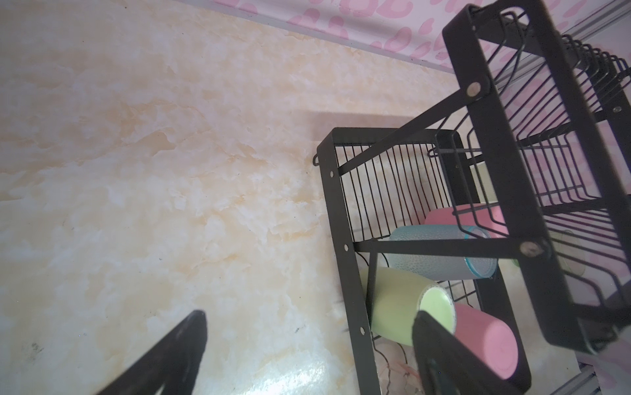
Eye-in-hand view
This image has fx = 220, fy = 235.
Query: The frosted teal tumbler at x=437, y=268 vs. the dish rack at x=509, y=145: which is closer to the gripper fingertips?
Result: the dish rack
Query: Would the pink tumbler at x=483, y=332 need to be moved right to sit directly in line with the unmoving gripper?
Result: no
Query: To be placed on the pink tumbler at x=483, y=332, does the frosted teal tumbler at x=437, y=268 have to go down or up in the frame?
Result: down
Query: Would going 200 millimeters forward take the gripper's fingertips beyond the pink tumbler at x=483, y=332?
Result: yes
